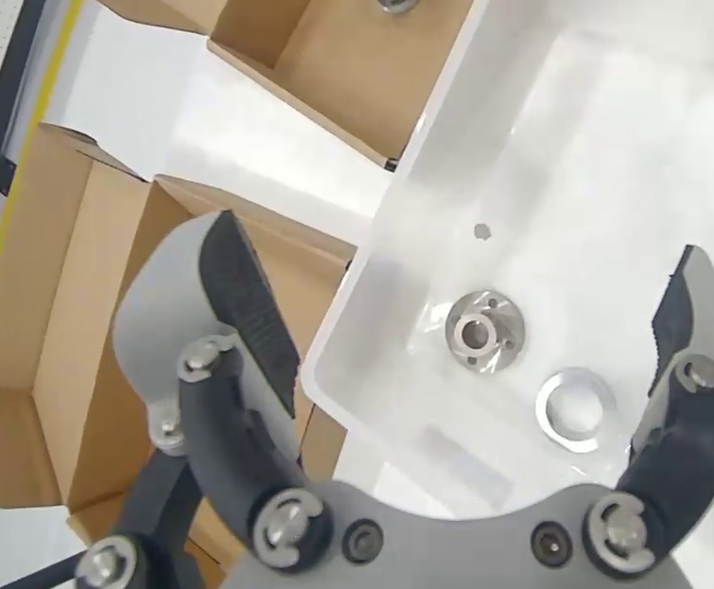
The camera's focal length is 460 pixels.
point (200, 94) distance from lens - 18 in
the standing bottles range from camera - Not found
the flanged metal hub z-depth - 12 in
